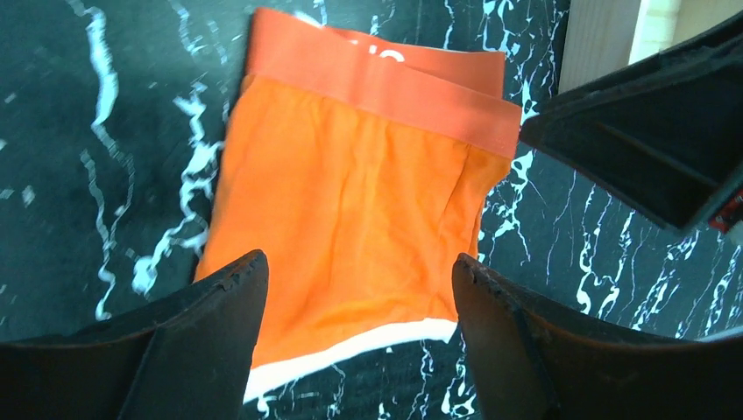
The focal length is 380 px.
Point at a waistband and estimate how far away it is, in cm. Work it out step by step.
Position in the image: (432, 87)
Edges: (251, 23), (520, 110)
Size in pixels = sqrt((520 - 251)^2 + (110 - 23)^2) = 283 px
Physical size ≈ 15.9 cm
Distance = focal length * physical size / size in pixels = 380 * 15.9 / 283 = 21.3 cm
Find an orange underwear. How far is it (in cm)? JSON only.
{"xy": [370, 144], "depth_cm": 21.9}
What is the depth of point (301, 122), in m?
0.201
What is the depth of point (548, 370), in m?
0.071
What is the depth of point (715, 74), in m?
0.124
